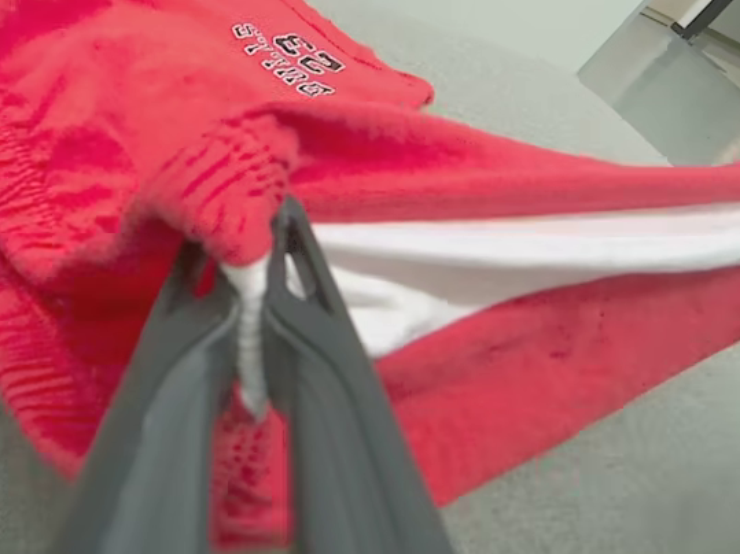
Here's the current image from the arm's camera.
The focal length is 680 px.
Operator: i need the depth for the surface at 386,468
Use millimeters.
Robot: Roughly 67 millimeters.
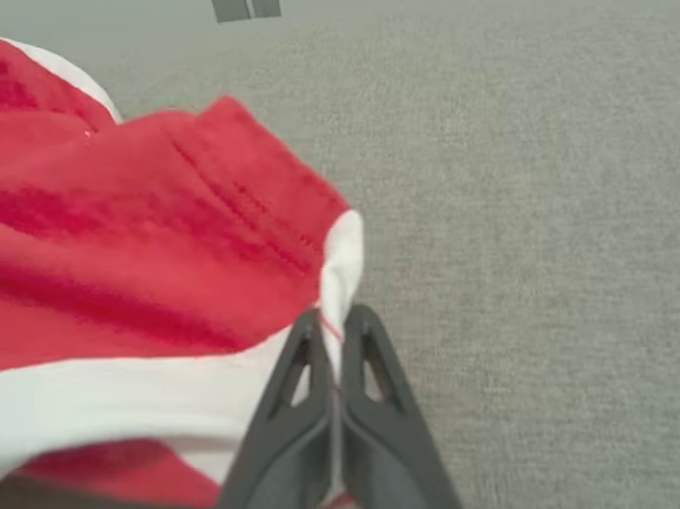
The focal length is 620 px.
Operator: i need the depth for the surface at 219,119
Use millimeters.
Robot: Roughly 181 millimeters.
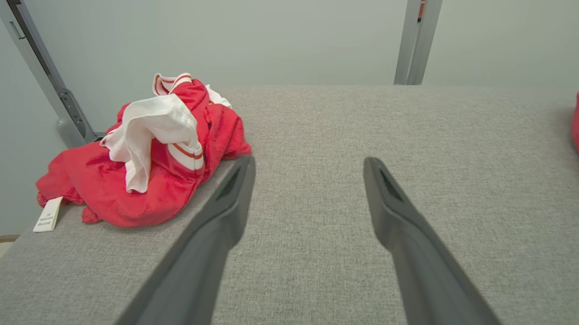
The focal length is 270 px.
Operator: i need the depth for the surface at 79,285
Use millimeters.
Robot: Roughly 196 millimeters.
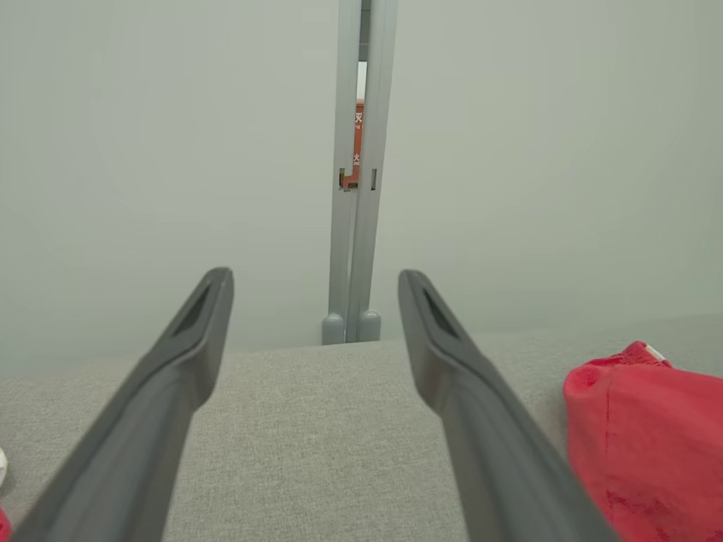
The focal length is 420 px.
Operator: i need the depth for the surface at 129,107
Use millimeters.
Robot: Roughly 526 millimeters.
